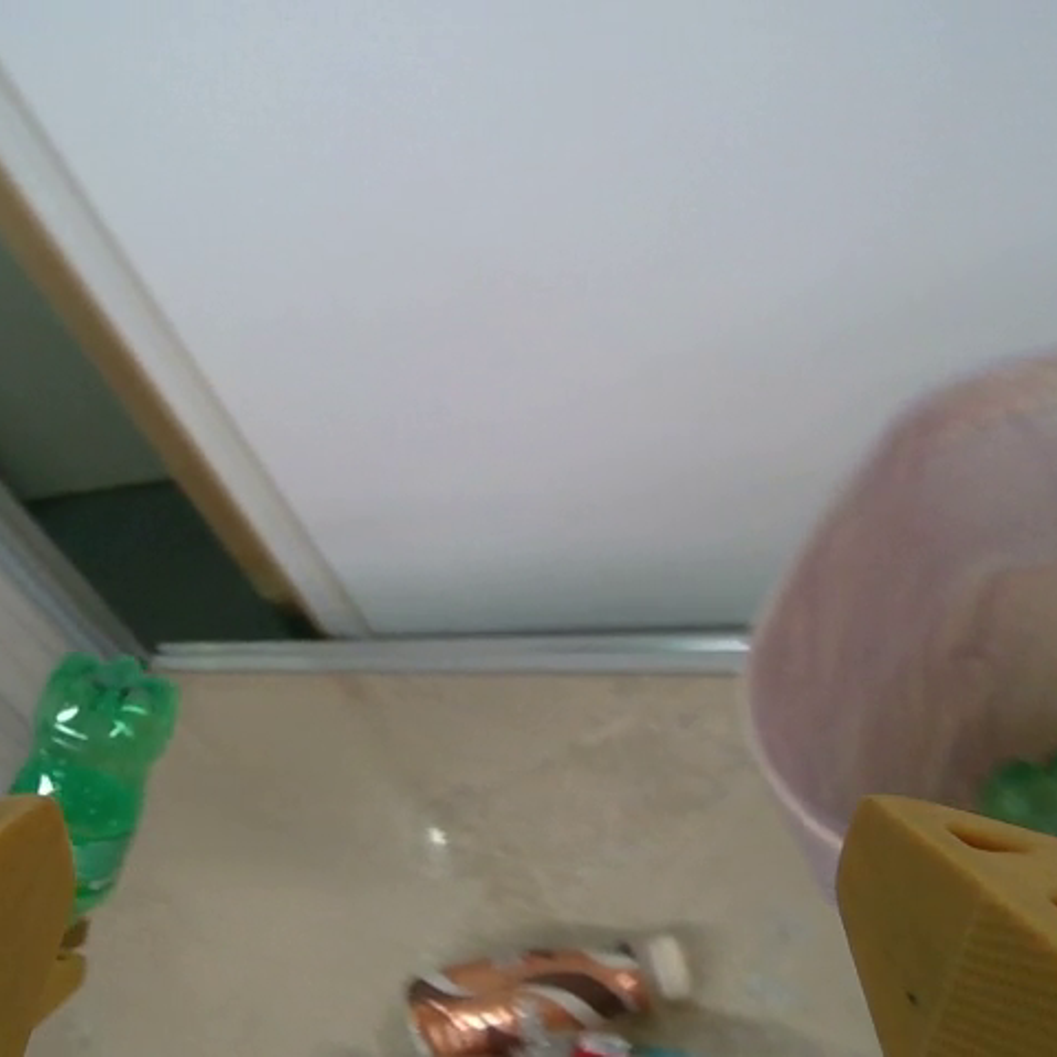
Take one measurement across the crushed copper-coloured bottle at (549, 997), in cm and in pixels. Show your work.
Real span ~ 16.3 cm
Edge pixels: (410, 1025), (689, 969)
Span in the image = sqrt((689 - 410)**2 + (1025 - 969)**2) = 285 px
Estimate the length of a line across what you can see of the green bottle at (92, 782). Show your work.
Real span ~ 5.3 cm
Edge pixels: (29, 759), (141, 801)
Span in the image = sqrt((141 - 29)**2 + (801 - 759)**2) = 120 px
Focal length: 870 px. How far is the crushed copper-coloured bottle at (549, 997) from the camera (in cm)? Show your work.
Depth = focal length * real span / span in the image = 870 * 16.3 / 285 = 49.8 cm
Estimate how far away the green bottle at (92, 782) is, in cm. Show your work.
Depth = focal length * real span / span in the image = 870 * 5.3 / 120 = 38.4 cm
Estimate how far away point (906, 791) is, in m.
0.404
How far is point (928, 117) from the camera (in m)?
0.463
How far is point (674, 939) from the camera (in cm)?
53.4
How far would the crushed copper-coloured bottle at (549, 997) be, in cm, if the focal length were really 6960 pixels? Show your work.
Depth = focal length * real span / span in the image = 6960 * 16.3 / 285 = 398.1 cm
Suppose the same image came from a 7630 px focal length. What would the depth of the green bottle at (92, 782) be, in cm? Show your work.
Depth = focal length * real span / span in the image = 7630 * 5.3 / 120 = 337.0 cm
